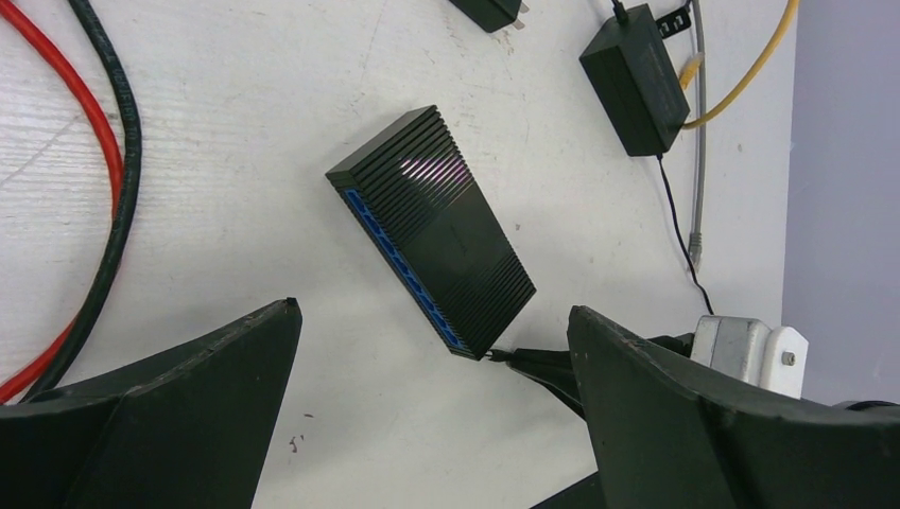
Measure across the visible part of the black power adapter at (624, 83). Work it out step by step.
Physical span ≈ 6.6 cm
Edge pixels: (599, 96), (671, 62)
Span in the image = √((671 - 599)² + (96 - 62)²) = 80 px
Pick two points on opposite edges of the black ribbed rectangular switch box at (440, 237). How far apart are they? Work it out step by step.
Physical span ≈ 6.9 cm
Edge pixels: (394, 270), (487, 204)
Span in the image = √((487 - 394)² + (270 - 204)²) = 114 px
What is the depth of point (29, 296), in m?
0.17
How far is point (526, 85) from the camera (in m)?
0.33
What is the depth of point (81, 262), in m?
0.18
